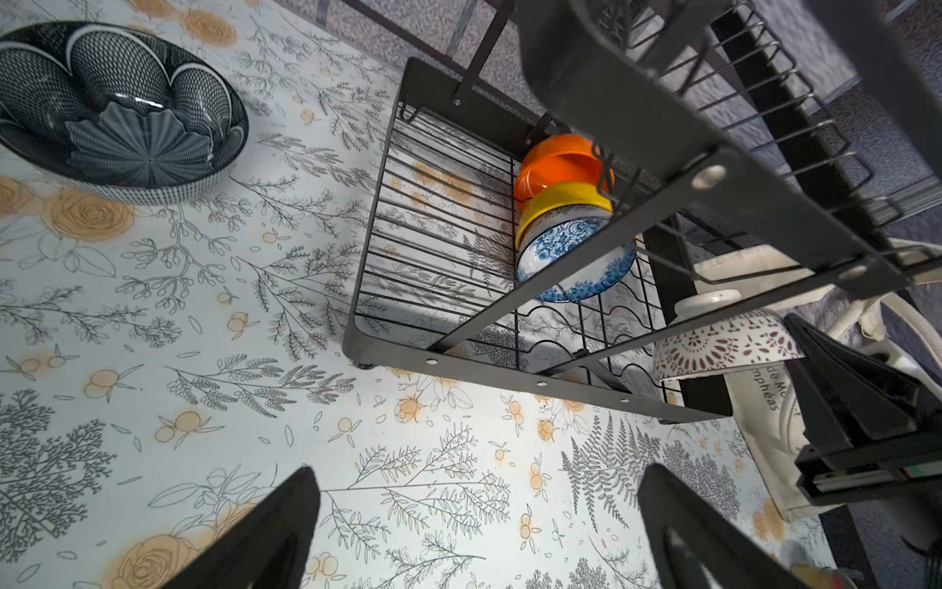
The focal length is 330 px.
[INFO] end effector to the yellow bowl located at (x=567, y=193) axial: 25.4 cm
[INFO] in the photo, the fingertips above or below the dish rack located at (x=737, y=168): below
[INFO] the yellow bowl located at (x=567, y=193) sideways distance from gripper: right by 8.6 cm
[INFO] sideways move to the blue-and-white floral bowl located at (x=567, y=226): right by 8.0 cm
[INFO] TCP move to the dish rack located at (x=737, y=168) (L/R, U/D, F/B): right by 7.1 cm, up by 7.6 cm and forward by 3.2 cm
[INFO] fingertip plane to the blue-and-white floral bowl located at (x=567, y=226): 22.1 cm
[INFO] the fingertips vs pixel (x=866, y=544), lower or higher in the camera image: higher
